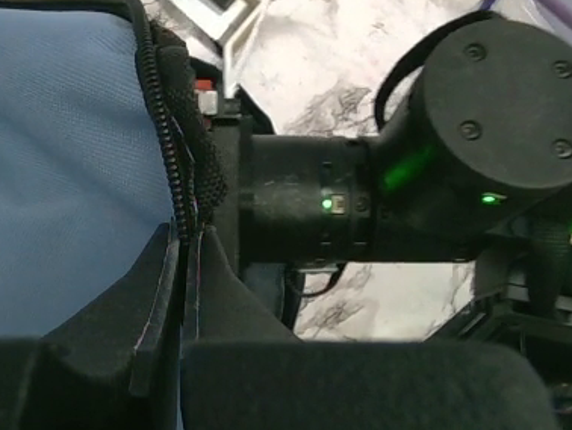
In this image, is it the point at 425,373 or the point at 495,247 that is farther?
the point at 495,247

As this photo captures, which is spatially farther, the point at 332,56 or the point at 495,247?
the point at 332,56

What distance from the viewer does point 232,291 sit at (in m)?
0.099

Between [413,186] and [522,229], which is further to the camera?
[522,229]

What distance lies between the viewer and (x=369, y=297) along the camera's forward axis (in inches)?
19.40

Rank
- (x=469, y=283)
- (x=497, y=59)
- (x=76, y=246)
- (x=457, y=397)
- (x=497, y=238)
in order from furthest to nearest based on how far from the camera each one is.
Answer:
1. (x=469, y=283)
2. (x=497, y=238)
3. (x=76, y=246)
4. (x=497, y=59)
5. (x=457, y=397)

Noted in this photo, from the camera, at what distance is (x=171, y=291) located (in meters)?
0.100

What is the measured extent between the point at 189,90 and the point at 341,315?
1.169 feet

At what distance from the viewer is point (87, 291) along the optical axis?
0.701 feet

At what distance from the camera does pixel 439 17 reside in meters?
0.597

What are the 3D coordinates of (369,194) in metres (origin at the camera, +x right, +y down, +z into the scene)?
(0.032, -0.008, 0.235)

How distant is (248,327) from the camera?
8.5 centimetres

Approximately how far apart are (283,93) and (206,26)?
23.5cm

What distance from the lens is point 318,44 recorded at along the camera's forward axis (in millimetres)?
505

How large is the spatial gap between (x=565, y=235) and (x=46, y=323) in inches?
7.63

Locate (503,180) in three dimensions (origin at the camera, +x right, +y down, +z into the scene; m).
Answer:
(0.061, -0.010, 0.176)

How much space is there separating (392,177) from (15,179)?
0.138 metres

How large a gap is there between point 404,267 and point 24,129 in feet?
1.235

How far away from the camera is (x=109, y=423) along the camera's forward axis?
4.8cm

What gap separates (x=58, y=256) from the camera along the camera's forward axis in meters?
0.213

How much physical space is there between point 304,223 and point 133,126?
7.8cm

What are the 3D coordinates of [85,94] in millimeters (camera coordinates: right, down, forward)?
(-67, -40, 190)

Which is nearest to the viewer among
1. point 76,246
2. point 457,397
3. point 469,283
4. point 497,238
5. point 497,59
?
point 457,397
